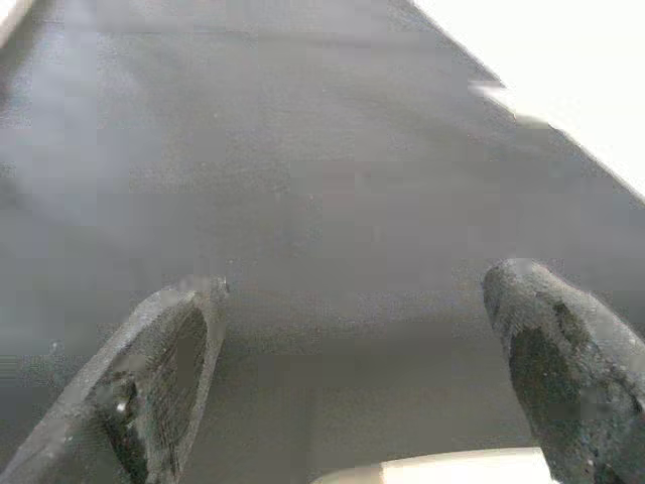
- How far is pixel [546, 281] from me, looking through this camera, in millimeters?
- 81 mm.
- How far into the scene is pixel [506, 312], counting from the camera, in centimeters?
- 8.9 cm.
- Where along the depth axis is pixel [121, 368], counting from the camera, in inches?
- 2.5 in.
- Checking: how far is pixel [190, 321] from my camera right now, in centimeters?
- 7.8 cm.
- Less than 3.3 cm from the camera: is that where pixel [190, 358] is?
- No.
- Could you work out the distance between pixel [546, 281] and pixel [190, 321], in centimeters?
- 7.0 cm.
